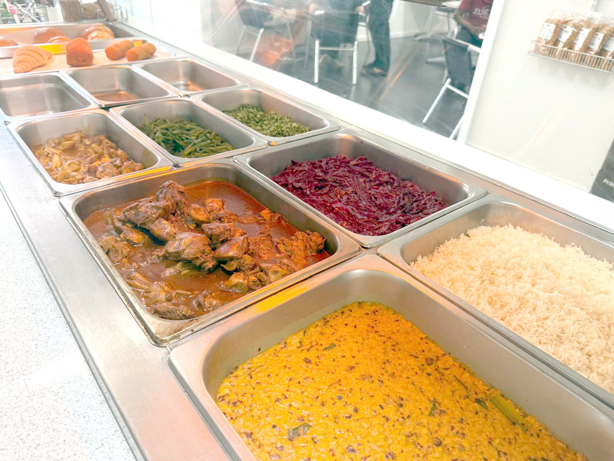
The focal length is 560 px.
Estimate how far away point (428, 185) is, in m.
0.791
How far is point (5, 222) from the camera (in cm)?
62.2
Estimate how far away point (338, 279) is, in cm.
57.7
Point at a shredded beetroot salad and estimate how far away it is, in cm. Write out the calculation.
Position in the image: (358, 193)
Opposite edges: (274, 176), (444, 207)
Span in pixels = √((444 − 274)² + (207 − 176)²) = 173 px
Real span ≈ 23.8 cm
Depth = focal length × real span / span in pixels = 560 × 23.8 / 173 = 77.0 cm
